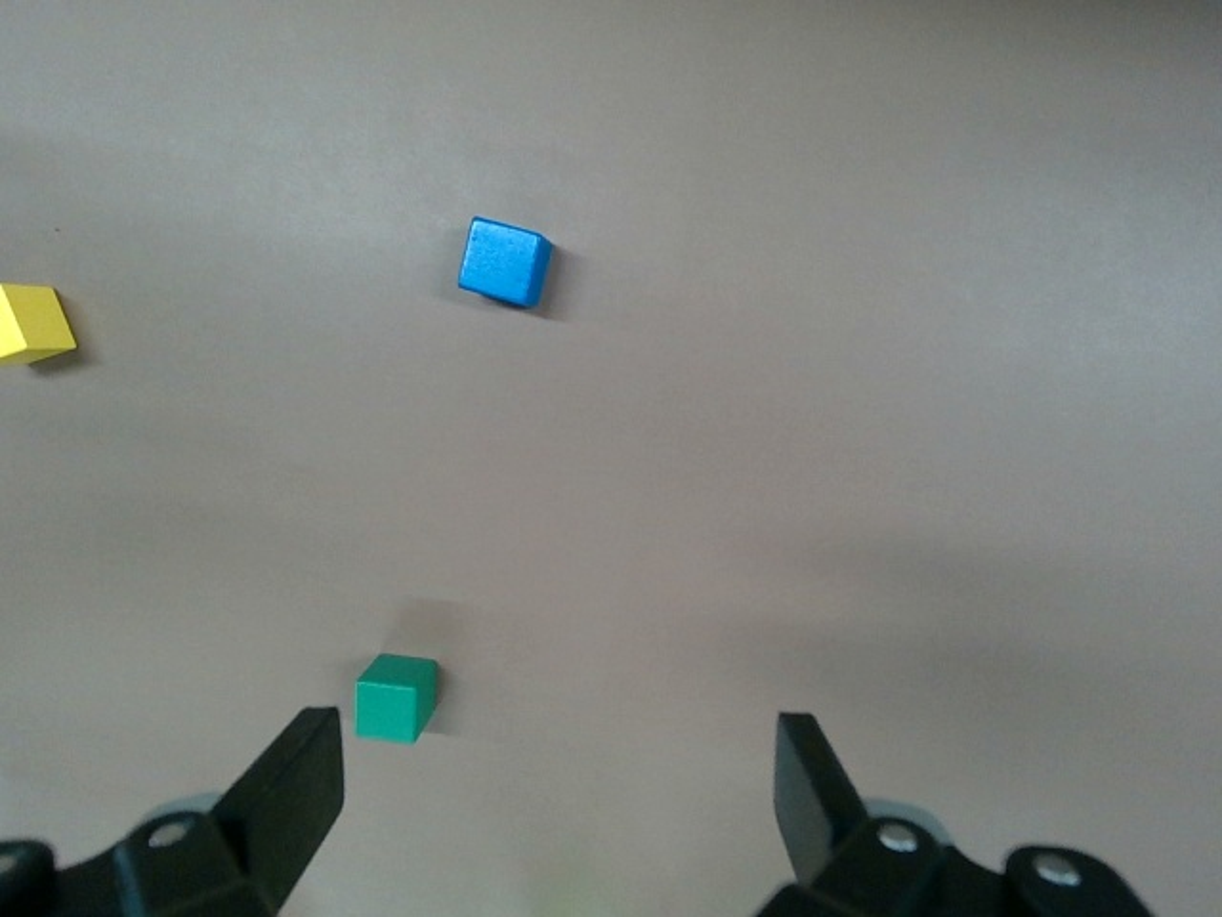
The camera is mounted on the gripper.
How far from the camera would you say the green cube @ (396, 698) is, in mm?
About 570 millimetres.

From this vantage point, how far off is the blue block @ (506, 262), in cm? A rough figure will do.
About 50 centimetres.

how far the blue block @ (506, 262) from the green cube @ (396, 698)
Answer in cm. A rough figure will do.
About 34 centimetres.

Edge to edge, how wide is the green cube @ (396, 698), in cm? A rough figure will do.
About 7 centimetres.

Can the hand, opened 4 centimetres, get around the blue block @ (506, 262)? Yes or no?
No.

